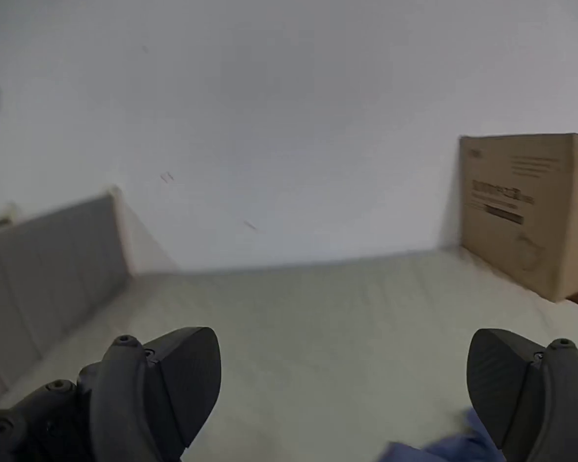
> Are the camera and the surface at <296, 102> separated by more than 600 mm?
Yep.
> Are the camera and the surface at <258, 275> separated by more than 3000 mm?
Nope.
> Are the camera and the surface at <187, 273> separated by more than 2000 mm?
Nope.
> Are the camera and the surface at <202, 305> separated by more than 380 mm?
Yep.
